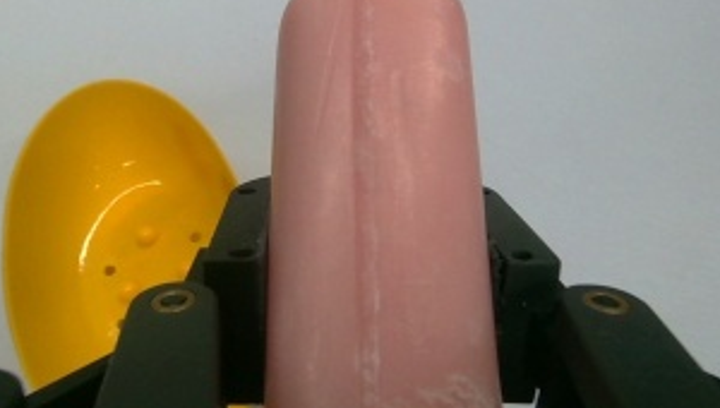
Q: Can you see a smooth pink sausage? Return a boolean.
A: true
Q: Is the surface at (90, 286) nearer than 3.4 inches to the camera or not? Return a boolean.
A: false
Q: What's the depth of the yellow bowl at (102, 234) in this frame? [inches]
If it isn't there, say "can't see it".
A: around 7.0 inches
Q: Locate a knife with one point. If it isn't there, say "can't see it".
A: can't see it
